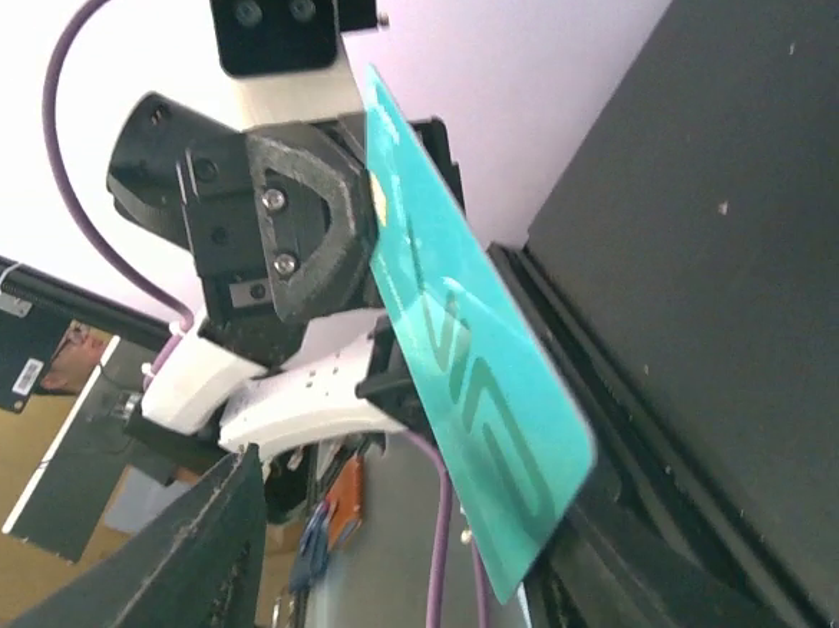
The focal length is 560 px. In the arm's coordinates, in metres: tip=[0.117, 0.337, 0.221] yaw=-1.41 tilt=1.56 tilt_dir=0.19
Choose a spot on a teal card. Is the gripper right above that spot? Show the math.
Teal card: pixel (512, 433)
Spot straight below the gripper: right of the picture
Gap right in the picture ≈ 0.028 m (as if seen from straight overhead; perspective puts the point's pixel left of the landing spot)
Gap up in the picture ≈ -0.014 m
Picture right, in the arm's axes = (cos(yaw), sin(yaw)) = (cos(-1.41), sin(-1.41)) = (0.160, -0.987)
Picture up, in the arm's axes = (-sin(yaw), cos(yaw)) = (0.987, 0.160)
Move = gap right × picture right + gap up × picture up = 0.028 × (0.160, -0.987) + (-0.014) × (0.987, 0.160) = (-0.009, -0.030) m
Goal = tip + move = (0.117, 0.337) + (-0.009, -0.030) = (0.108, 0.307) m
Length of the move = √((-0.009)² + (-0.030)²) = 0.031 m
Lined up (within 0.02 m)? 0.031 ≥ 0.02, so no
